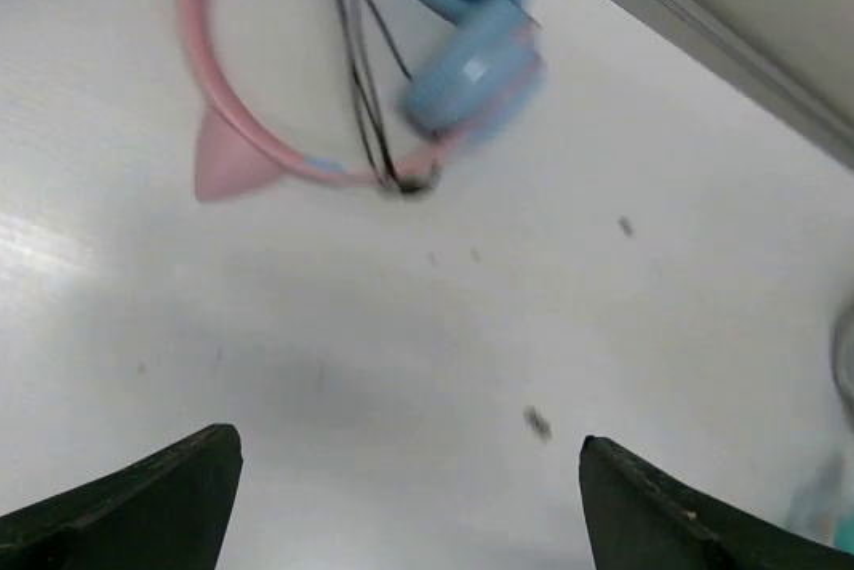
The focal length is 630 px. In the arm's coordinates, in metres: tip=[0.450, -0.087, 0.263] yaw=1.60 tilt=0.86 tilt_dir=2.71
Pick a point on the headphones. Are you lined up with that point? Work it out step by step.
Headphones: at (486, 71)
Going straight down, the gripper lands at: (229, 347)
Error right in the image ≈ 0.124 m
Error up in the image ≈ 0.150 m
Image right, in the arm's axes = (cos(yaw), sin(yaw)) = (cos(1.60), sin(1.60)) = (-0.029, 1.000)
Image up, in the arm's axes = (-sin(yaw), cos(yaw)) = (-1.000, -0.029)
Move = error right × image right + error up × image up = 0.124 × (-0.029, 1.000) + 0.150 × (-1.000, -0.029) = (-0.154, 0.120) m
New position = tip + move = (0.450, -0.087) + (-0.154, 0.120) = (0.296, 0.033) m
Length of the move = √((-0.154)² + 0.120²) = 0.195 m
Lined up (within 0.02 m)? 0.195 ≥ 0.02, so no
